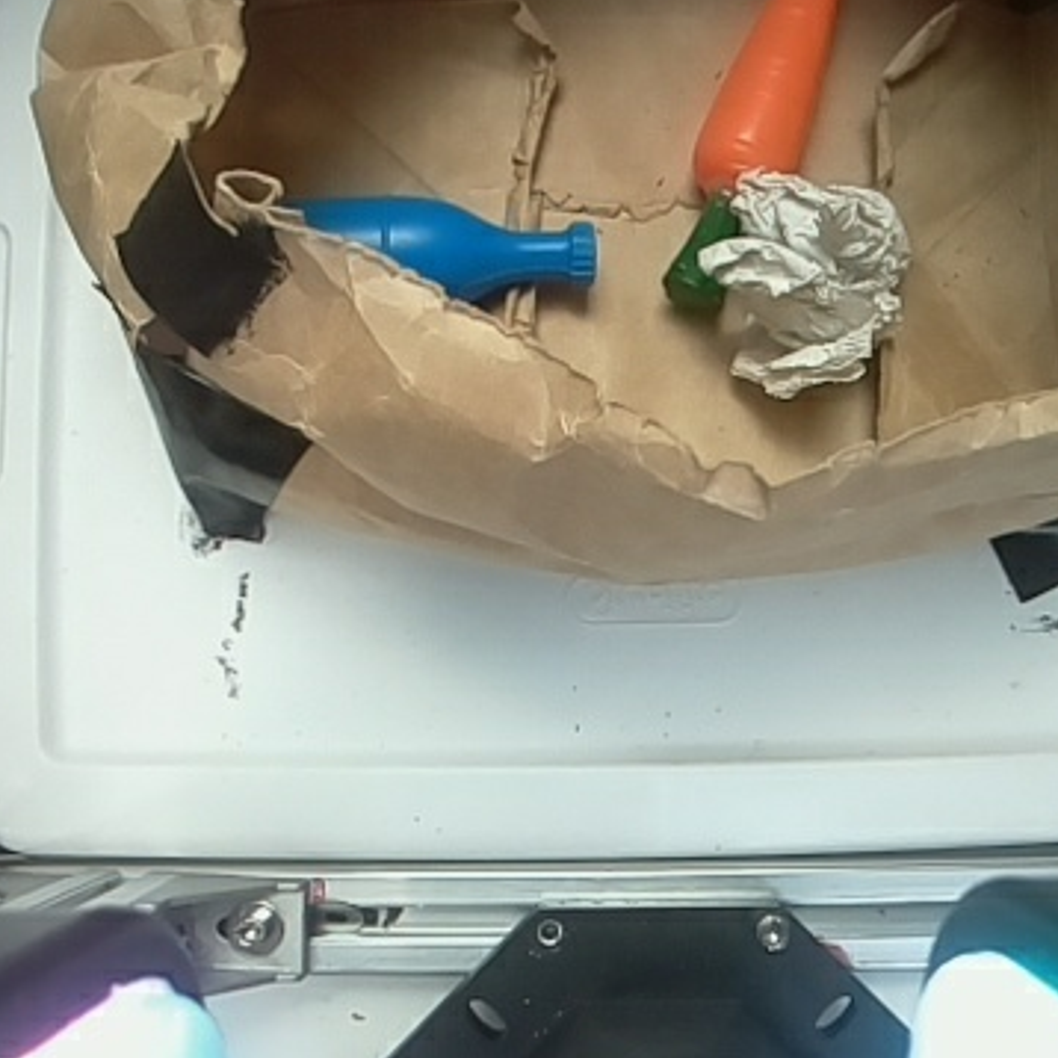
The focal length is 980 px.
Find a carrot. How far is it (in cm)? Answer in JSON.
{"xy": [781, 60], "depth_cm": 26.5}
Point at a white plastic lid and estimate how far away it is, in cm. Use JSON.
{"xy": [636, 687], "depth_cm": 28.0}
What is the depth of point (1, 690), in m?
0.28
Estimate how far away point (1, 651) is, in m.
0.28
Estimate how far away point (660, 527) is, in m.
0.17
